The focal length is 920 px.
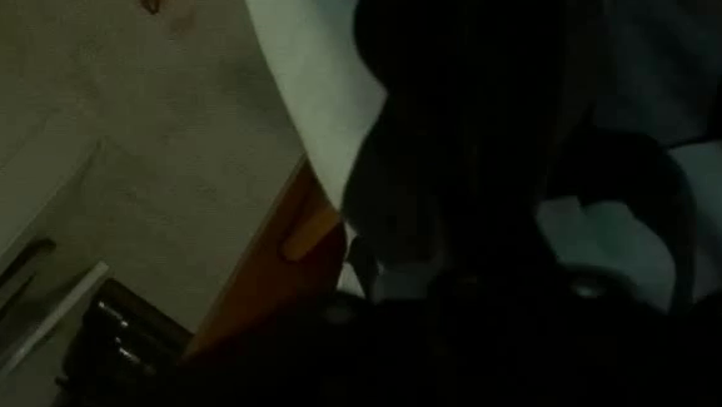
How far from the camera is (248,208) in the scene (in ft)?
5.351

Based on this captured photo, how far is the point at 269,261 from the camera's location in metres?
0.726

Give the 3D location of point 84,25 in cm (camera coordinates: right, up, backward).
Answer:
(-44.8, 28.8, -144.4)

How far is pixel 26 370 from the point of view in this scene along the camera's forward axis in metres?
2.102

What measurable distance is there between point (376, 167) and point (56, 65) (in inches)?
58.48

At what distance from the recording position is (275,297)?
0.691m

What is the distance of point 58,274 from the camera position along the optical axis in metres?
2.032

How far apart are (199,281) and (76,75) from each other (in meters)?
0.512

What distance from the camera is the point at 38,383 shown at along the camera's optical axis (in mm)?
2132

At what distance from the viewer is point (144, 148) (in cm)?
161.1

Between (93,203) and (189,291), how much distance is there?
0.273 metres

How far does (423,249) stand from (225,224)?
1.552 metres

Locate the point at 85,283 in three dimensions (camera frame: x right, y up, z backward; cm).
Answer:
(-59.0, -17.0, -193.9)

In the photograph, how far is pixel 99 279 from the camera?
1.948m

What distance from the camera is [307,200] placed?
2.479ft

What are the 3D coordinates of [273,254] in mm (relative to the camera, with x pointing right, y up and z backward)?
(-71, -40, -731)
